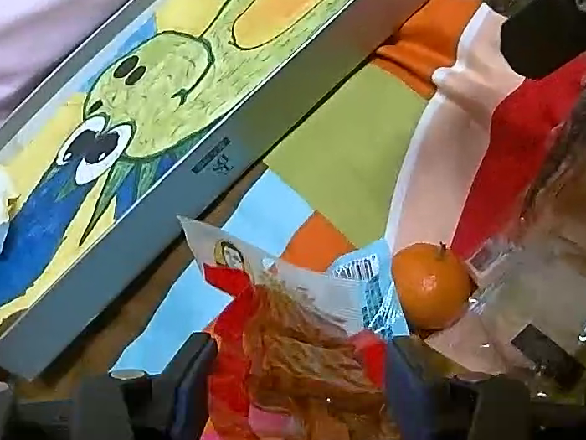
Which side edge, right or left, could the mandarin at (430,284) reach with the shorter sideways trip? Right
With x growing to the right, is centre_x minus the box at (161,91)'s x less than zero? No
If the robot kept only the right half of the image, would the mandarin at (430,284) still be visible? Yes
